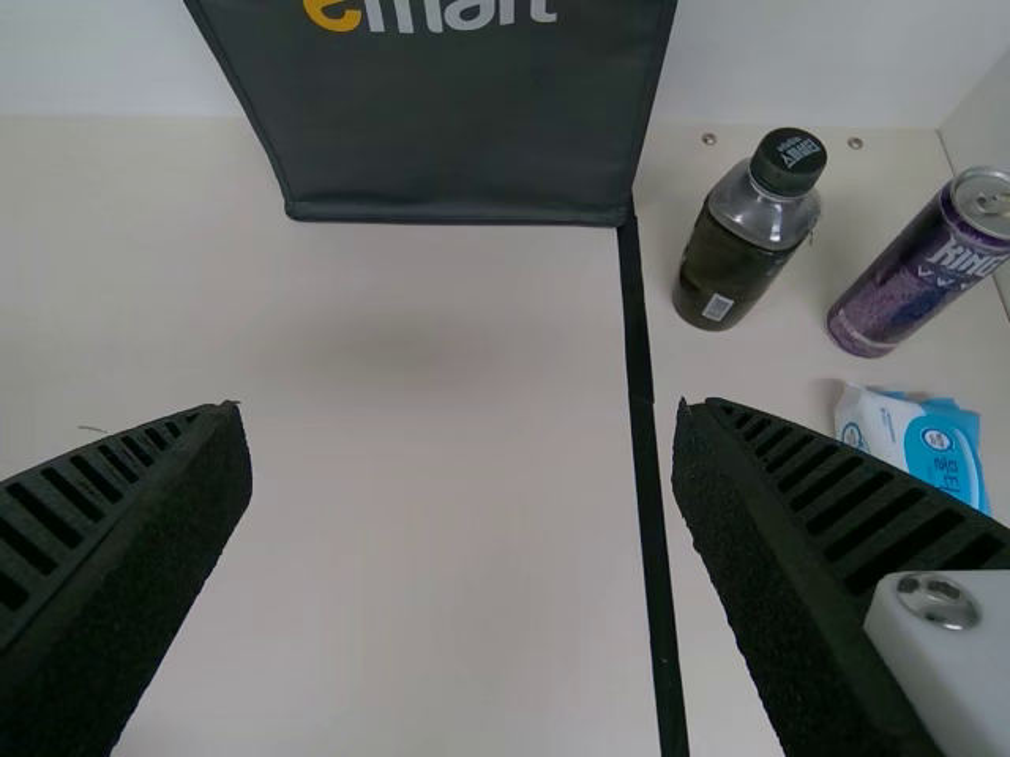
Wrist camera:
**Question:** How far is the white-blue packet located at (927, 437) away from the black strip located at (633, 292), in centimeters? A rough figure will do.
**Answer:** 23

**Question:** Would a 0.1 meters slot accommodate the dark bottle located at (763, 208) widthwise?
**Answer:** yes

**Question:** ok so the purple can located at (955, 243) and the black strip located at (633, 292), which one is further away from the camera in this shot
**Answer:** black strip

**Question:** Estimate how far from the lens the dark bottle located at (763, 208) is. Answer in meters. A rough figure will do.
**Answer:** 0.39

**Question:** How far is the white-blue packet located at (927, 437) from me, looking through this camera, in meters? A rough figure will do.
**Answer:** 0.40

